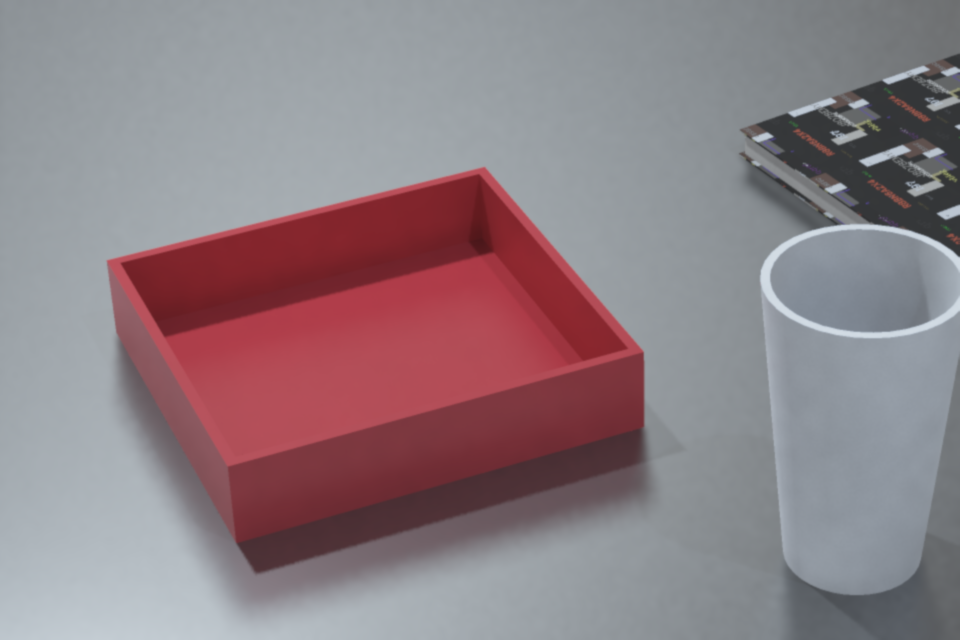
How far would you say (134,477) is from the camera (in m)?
0.972

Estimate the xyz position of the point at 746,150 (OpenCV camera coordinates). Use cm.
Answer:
(11.3, -7.2, 114.4)

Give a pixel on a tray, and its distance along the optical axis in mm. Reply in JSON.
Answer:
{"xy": [372, 350], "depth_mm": 1029}

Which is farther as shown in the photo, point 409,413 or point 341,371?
point 341,371

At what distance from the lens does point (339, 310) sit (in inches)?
41.46

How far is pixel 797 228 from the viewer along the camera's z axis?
1.097 meters

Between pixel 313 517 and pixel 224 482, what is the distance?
0.118ft

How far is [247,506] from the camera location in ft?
3.058

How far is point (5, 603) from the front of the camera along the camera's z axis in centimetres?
91.6

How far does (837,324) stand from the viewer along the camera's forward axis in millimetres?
902

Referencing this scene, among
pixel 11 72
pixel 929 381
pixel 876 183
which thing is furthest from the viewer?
pixel 11 72

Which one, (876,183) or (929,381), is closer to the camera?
(929,381)

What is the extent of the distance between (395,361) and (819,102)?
0.248 meters

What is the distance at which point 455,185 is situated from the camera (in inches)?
42.32

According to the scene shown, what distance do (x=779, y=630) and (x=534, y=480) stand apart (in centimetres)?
11.7

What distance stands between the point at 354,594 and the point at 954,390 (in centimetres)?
24.4

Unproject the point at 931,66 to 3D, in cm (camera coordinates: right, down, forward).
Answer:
(19.7, -11.1, 118.0)

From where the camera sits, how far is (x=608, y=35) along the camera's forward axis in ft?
4.074
